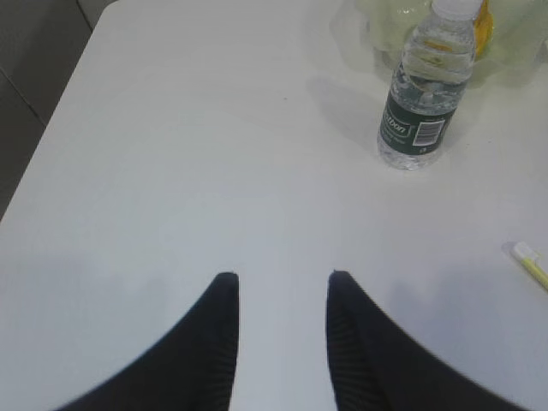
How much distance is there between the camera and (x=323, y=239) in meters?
0.374

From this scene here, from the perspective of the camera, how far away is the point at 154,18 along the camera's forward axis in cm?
56.3

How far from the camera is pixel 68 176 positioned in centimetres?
42.7

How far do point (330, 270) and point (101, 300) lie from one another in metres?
0.194

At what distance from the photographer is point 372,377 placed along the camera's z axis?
0.072 m

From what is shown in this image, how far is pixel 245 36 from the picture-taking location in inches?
21.01

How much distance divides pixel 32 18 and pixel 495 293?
46.85 inches

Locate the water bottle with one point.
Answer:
(424, 86)

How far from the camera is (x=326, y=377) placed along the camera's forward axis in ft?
1.029

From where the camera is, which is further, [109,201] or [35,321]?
[109,201]

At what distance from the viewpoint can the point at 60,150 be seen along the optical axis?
447 millimetres

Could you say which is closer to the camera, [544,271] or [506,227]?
[544,271]

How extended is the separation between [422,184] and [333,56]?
0.658 ft

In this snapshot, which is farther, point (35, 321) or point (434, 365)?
point (35, 321)

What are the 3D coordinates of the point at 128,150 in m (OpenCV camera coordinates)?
(-0.152, -0.044, 0.442)

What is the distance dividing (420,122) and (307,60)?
0.200 m

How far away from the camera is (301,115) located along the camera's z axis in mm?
457

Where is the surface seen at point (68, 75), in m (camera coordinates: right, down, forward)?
(-0.594, -0.338, 1.229)
